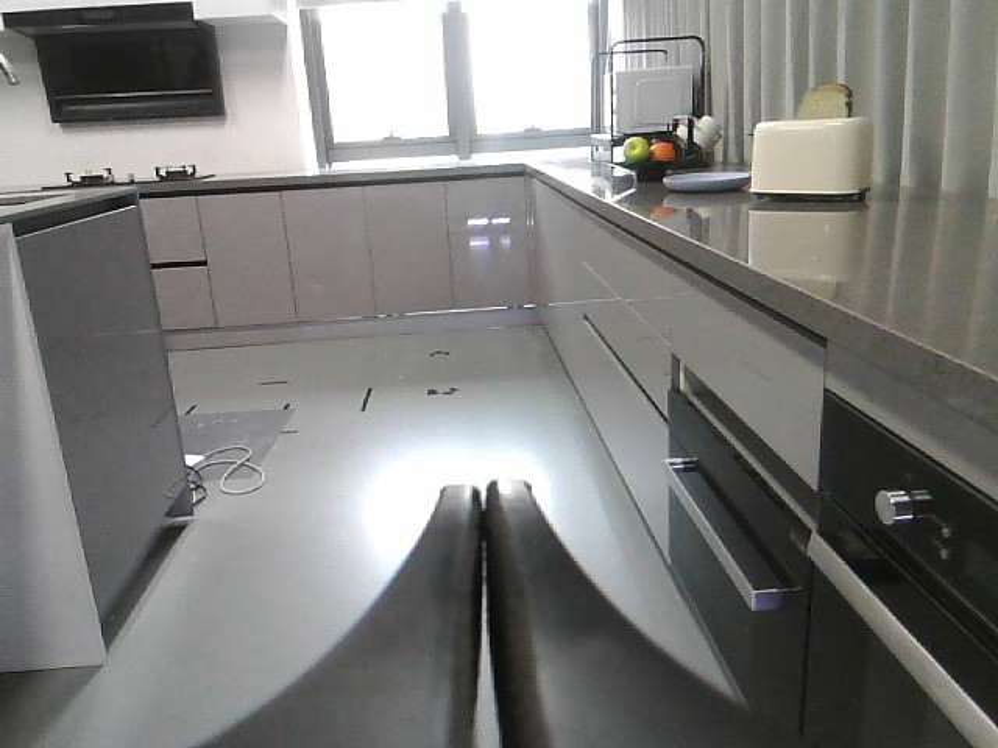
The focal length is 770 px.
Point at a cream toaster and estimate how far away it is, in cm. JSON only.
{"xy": [811, 155], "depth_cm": 148.6}
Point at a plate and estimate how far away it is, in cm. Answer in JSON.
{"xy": [705, 181], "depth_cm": 183.4}
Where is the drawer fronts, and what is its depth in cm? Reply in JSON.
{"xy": [718, 515], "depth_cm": 123.7}
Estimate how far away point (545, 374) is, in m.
3.162
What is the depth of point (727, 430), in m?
1.188
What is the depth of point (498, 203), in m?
3.800
